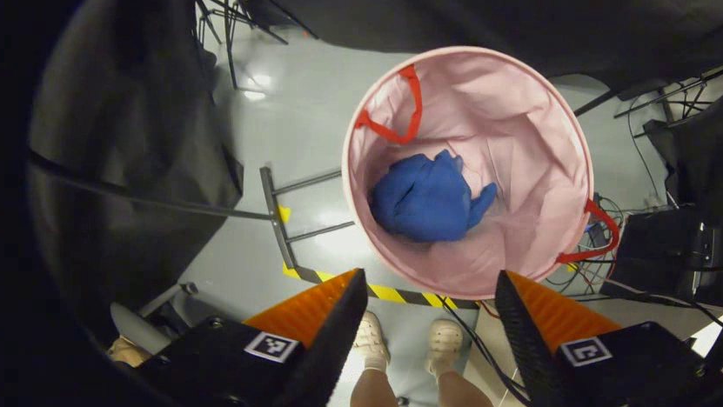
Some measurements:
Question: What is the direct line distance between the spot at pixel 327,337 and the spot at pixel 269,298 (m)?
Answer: 0.811m

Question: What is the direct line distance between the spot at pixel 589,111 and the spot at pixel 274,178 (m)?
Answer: 1.044m

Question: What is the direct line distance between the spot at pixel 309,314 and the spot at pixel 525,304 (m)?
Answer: 0.087m

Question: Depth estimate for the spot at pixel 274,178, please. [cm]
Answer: 78.5cm

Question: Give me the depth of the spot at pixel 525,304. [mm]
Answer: 92mm

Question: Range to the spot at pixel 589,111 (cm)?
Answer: 64.4cm

